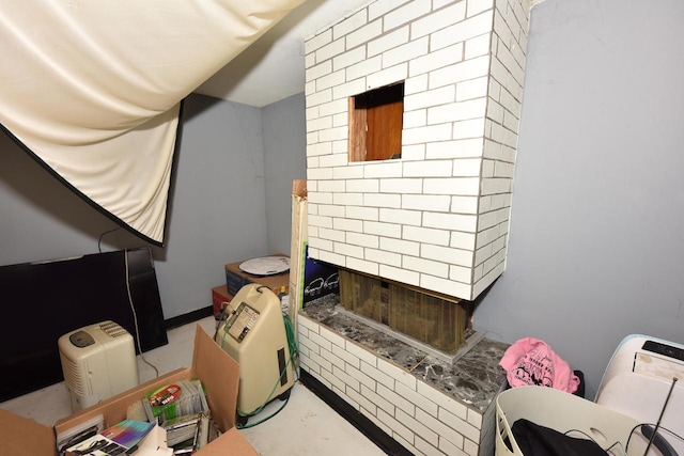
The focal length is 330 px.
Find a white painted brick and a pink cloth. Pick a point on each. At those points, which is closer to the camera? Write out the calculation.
White painted brick: at (462, 30), depth ~ 115.9 cm
Pink cloth: at (538, 366), depth ~ 134.0 cm
Depths: 115.9 < 134.0
Closer to the camera: white painted brick
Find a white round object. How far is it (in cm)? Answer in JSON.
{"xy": [266, 265], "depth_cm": 244.0}
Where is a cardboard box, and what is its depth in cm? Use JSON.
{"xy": [246, 279], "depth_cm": 225.8}
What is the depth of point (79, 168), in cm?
140.9
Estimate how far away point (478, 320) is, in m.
1.641
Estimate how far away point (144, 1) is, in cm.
103.7
